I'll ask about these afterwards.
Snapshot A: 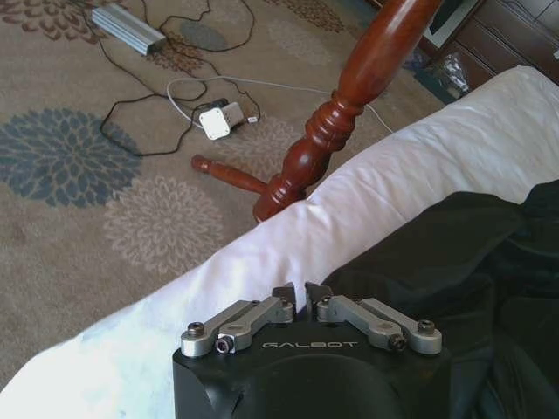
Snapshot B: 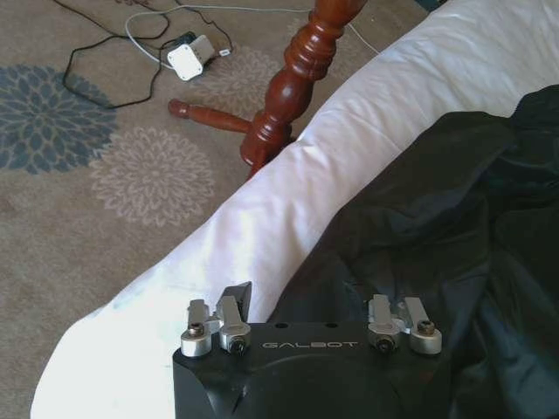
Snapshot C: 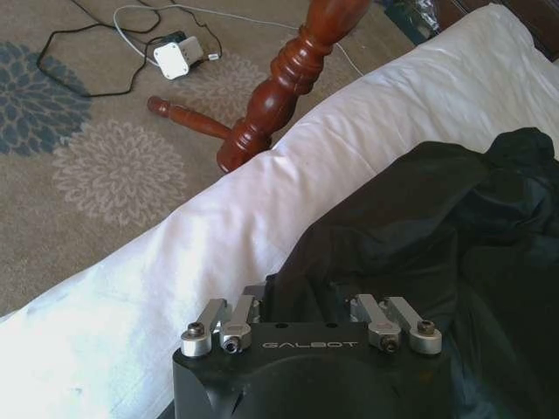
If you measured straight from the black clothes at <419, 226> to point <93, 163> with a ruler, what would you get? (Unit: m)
0.872 metres
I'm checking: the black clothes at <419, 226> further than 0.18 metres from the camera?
yes
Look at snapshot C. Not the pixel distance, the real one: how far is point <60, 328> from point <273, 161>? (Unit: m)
0.212 metres
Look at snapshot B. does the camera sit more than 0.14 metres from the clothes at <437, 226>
yes
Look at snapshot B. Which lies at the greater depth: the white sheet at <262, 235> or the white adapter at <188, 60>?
the white adapter
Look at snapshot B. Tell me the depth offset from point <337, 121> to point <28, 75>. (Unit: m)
0.575 metres
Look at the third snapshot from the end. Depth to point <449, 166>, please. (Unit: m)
0.526 metres
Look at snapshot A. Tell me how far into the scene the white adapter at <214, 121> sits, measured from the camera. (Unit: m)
1.230 metres
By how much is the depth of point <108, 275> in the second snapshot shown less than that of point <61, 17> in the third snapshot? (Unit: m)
0.260 metres
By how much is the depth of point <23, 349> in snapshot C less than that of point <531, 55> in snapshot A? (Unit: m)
2.265 metres
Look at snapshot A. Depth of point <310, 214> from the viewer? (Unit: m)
0.344 metres
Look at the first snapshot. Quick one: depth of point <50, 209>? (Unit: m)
0.871 metres
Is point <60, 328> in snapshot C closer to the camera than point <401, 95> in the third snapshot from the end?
yes
